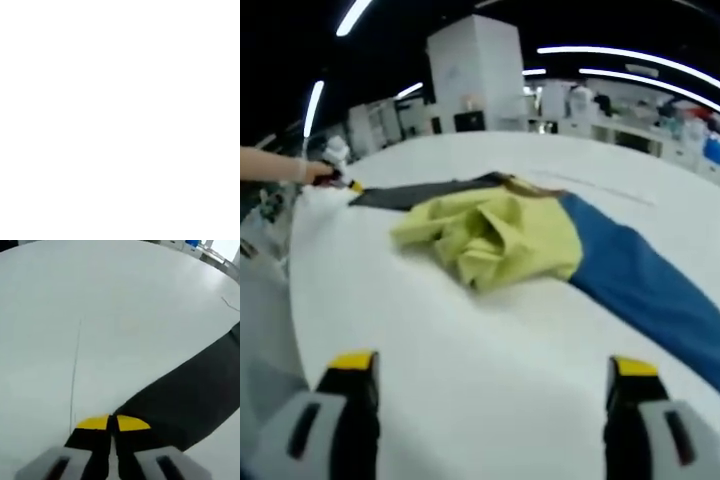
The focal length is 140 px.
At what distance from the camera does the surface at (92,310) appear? 20.1 centimeters
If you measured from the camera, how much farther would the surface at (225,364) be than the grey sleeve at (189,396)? 4.5 centimeters
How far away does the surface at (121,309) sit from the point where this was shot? 21.2 centimeters
